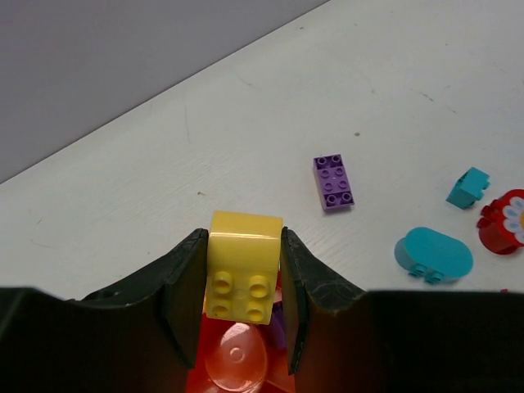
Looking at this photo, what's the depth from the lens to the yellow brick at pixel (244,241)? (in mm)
I'd estimate 136 millimeters.
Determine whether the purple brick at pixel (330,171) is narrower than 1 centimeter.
no
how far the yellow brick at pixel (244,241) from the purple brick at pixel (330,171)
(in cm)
My estimate is 24.5 centimeters.
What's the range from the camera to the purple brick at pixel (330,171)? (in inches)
About 14.1 inches from the camera.
